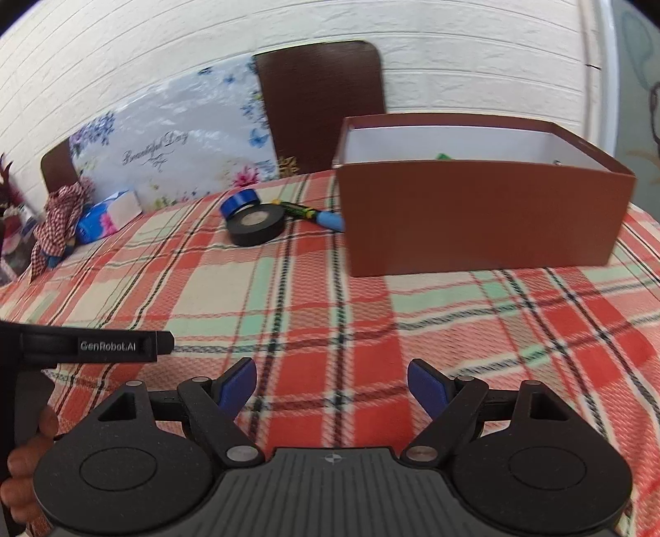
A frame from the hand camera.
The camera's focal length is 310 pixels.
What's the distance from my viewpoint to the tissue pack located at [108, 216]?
About 45.7 centimeters.
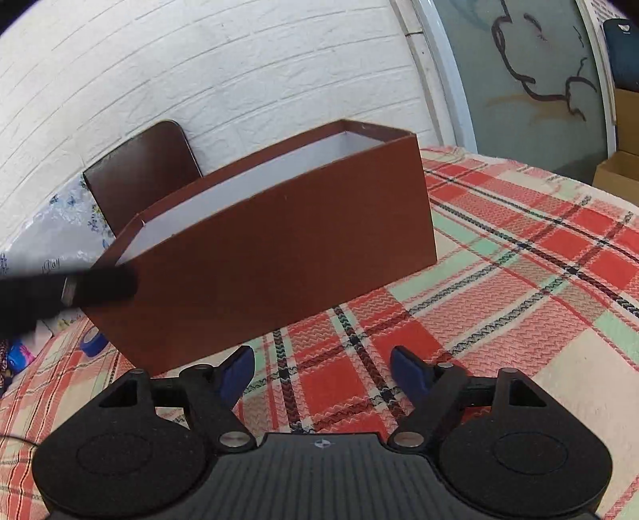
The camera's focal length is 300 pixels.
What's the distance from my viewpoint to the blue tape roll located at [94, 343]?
About 30.1 centimeters.
